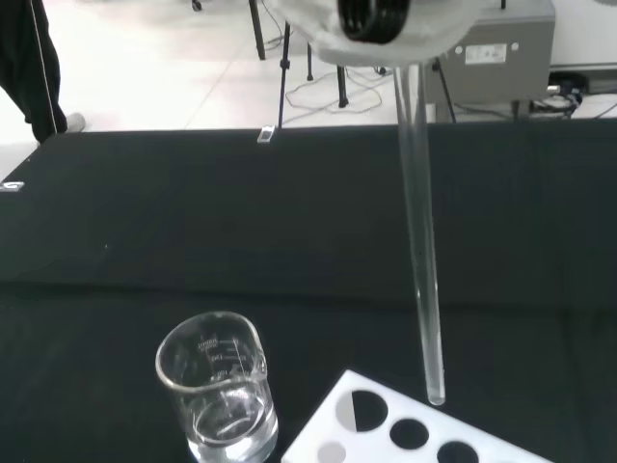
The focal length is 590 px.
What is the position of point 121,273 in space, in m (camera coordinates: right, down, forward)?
(-0.200, 0.043, 0.625)

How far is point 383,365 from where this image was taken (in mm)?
487

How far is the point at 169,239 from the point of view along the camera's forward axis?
665 millimetres

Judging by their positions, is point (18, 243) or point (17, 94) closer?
point (18, 243)

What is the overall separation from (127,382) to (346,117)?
7.149ft

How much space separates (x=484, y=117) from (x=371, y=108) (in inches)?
19.14

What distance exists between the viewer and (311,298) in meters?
0.56

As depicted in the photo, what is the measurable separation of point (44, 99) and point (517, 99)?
1922 mm

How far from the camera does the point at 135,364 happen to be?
1.706ft

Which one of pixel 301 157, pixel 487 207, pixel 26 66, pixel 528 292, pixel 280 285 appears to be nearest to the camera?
pixel 528 292

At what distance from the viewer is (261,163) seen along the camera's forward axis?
78.1 centimetres

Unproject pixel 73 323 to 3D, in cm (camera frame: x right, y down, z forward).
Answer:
(-22.9, 8.8, 57.2)

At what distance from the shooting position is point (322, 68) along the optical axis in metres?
3.05

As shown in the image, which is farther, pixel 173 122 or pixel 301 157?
pixel 173 122

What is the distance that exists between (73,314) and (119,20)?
412.1 centimetres

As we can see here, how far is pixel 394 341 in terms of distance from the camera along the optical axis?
505mm

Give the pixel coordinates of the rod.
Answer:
[421, 241]

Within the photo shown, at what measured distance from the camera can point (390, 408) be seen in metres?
0.35
